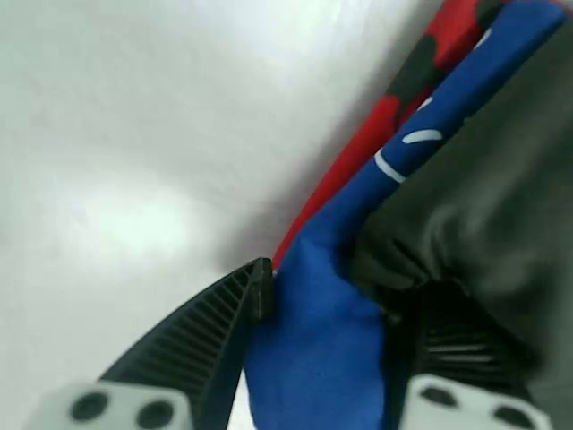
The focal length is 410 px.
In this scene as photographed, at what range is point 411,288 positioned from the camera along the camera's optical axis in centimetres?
10.4

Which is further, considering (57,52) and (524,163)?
(57,52)

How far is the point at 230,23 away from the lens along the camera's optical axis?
4.95 inches

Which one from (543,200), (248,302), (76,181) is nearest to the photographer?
(543,200)

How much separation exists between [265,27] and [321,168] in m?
0.05

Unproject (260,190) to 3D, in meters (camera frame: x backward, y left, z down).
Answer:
(-0.145, 0.008, -0.007)

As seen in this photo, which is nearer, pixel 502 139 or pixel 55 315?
pixel 502 139

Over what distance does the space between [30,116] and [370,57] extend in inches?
4.42

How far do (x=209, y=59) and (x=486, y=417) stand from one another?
118 millimetres

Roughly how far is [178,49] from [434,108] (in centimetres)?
7.9

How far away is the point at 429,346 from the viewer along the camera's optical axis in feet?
0.29

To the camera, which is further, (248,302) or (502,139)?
(248,302)

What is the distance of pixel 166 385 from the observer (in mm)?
81

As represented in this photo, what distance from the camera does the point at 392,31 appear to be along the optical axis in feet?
0.42

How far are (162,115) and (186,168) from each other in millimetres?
19

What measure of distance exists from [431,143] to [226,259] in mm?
85

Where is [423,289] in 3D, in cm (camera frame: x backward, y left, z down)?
(-10.4, -3.6, 2.0)

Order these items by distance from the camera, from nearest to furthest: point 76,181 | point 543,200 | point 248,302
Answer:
point 543,200 → point 248,302 → point 76,181

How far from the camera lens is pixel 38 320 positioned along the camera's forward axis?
0.16 m

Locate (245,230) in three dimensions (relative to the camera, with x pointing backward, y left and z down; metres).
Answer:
(-0.150, 0.013, 0.008)

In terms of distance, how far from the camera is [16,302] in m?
0.16

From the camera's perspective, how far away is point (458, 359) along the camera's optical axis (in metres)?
0.09

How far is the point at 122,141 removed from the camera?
0.14m
